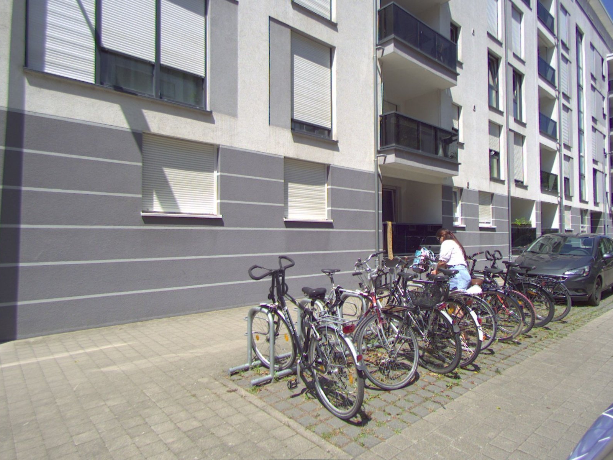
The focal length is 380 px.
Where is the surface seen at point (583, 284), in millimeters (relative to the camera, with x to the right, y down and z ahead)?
(5536, 1039, 7570)

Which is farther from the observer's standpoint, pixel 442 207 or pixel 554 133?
pixel 554 133

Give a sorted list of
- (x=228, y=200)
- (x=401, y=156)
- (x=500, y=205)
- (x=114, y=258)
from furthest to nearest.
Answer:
(x=500, y=205), (x=401, y=156), (x=228, y=200), (x=114, y=258)

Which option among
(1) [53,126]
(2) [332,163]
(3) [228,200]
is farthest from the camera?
(2) [332,163]

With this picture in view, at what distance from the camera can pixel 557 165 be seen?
2073cm

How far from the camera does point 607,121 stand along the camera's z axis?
91.9 feet

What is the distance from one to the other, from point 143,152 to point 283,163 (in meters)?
2.86

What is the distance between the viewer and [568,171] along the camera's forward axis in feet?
71.2

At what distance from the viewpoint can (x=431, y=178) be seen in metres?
12.1

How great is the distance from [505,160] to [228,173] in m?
13.1

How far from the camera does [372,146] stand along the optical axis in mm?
10128

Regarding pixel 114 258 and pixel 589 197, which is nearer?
pixel 114 258

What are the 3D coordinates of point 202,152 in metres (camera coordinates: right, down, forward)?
(-1.96, -1.41, 7.17)

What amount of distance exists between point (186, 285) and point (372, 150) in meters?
5.93

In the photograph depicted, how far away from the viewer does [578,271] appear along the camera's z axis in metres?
7.74

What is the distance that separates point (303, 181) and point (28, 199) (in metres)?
5.17

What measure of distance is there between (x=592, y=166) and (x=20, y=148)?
99.2 ft

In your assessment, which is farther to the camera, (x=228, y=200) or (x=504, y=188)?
(x=504, y=188)

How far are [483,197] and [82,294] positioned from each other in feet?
45.2

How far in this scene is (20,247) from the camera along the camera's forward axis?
5.22m

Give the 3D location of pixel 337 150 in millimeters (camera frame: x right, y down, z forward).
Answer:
(752, -1882, 9262)

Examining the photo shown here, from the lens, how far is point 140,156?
623 centimetres

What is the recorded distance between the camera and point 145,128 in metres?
6.31
